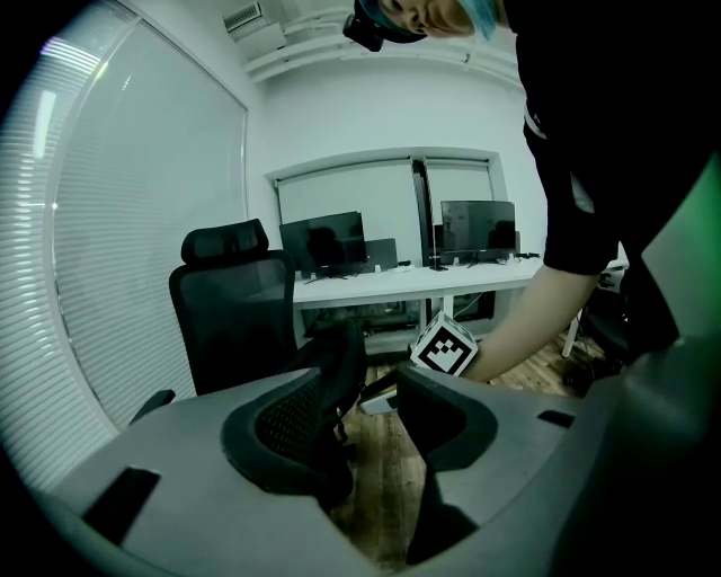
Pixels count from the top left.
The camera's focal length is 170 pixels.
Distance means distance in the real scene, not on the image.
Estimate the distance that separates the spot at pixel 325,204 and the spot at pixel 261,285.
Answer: As the crow flies, the spot at pixel 325,204 to the spot at pixel 261,285 is 1.16 m.
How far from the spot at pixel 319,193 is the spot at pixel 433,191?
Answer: Taking depth into account, the spot at pixel 433,191 and the spot at pixel 319,193 are 1.10 m apart.
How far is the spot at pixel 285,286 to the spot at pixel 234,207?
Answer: As the crow flies, the spot at pixel 285,286 to the spot at pixel 234,207 is 0.89 m.
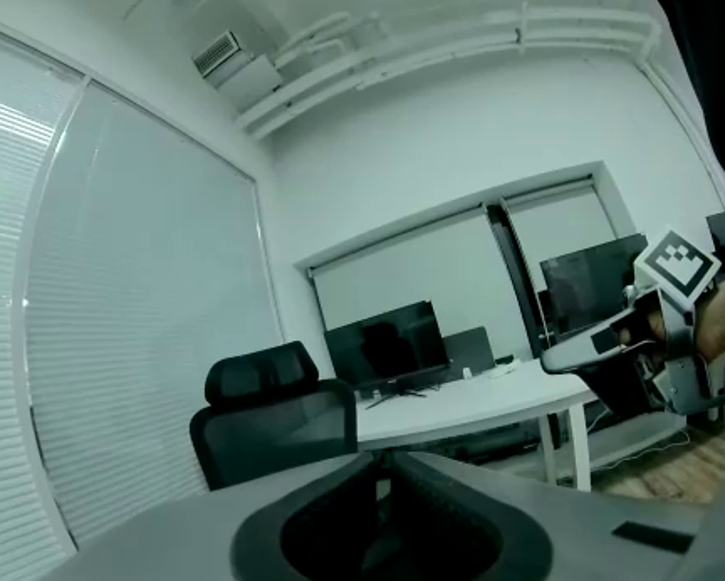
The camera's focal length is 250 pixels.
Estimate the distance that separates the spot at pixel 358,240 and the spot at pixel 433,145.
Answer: As the crow flies, the spot at pixel 358,240 to the spot at pixel 433,145 is 0.86 m.
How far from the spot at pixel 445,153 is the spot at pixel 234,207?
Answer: Taking depth into account, the spot at pixel 234,207 and the spot at pixel 445,153 are 1.40 m apart.
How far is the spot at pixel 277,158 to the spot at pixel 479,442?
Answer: As the crow flies, the spot at pixel 277,158 to the spot at pixel 479,442 is 2.99 m.
